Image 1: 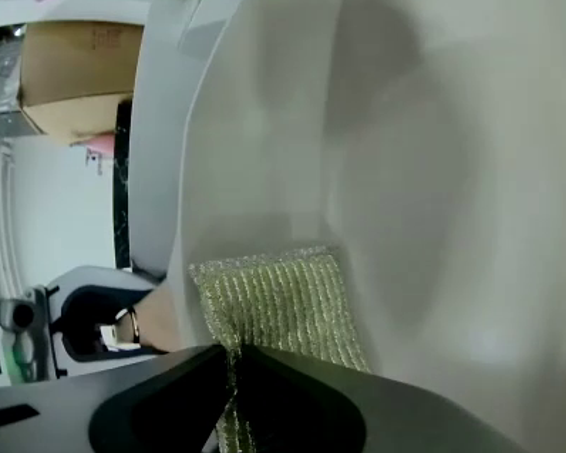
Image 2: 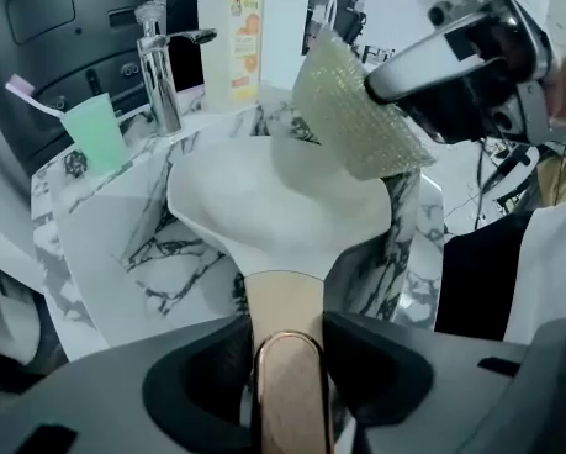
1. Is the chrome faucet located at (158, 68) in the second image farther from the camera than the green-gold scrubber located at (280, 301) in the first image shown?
Yes
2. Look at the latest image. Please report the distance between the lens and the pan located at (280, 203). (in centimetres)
35.4 centimetres
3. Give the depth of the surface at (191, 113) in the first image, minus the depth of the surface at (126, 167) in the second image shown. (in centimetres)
-9.1 centimetres
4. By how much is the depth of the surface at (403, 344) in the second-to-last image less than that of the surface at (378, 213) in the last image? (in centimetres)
10.5 centimetres
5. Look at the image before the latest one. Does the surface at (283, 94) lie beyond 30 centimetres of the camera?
No
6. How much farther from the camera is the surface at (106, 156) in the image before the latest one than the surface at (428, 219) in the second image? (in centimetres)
68.5 centimetres
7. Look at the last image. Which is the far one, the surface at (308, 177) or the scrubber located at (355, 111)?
The surface at (308, 177)
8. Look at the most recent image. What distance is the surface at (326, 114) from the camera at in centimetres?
14.0 centimetres
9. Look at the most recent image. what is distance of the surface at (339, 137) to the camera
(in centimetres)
14.9 centimetres
